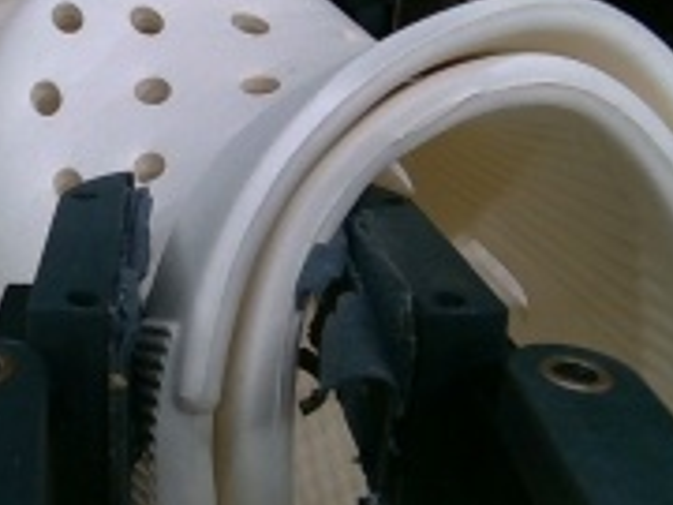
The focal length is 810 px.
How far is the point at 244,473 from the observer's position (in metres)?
0.081

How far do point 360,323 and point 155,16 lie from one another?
4.05 inches

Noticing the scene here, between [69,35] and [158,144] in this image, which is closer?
[158,144]

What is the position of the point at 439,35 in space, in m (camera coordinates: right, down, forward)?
(0.010, -0.022, 0.085)

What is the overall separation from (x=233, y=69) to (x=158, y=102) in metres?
0.017

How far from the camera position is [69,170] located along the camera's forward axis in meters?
0.136

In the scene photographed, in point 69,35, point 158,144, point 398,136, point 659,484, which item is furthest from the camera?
point 69,35

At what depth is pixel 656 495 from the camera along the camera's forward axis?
63 mm

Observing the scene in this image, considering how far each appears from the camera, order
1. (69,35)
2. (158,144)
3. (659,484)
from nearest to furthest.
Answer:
(659,484)
(158,144)
(69,35)

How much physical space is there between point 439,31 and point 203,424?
46mm

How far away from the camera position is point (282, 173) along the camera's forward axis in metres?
0.084

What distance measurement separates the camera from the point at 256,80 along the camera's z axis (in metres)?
0.150

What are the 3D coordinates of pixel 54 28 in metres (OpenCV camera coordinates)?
(-0.058, -0.046, 0.158)

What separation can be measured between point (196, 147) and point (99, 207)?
42 millimetres

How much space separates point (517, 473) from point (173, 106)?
0.304ft

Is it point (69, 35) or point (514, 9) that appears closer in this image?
point (514, 9)

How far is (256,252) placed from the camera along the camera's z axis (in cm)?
8.3

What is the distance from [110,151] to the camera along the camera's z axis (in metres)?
0.137

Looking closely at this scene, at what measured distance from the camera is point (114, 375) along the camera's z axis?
75 millimetres

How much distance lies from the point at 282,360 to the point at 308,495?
0.307ft

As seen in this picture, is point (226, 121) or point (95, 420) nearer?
point (95, 420)

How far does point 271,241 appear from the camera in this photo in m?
0.085

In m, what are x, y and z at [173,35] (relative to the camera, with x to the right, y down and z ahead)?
(-0.033, -0.044, 0.158)
